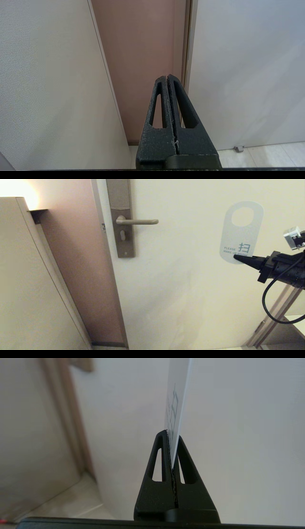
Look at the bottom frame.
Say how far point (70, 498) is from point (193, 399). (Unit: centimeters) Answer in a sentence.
The estimated distance from point (193, 399) to point (70, 498) is 107.3 centimeters.
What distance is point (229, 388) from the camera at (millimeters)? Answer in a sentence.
From the viewpoint of this photo, point (229, 388) is 202 millimeters away.
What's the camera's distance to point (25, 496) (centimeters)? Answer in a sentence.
The camera is separated from point (25, 496) by 84.7 centimeters.
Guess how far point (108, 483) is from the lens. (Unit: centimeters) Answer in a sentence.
From the lens, point (108, 483) is about 72.5 centimeters away.
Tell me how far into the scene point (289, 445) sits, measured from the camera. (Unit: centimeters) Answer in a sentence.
Point (289, 445) sits 19.1 centimeters from the camera.
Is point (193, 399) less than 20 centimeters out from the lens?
nope
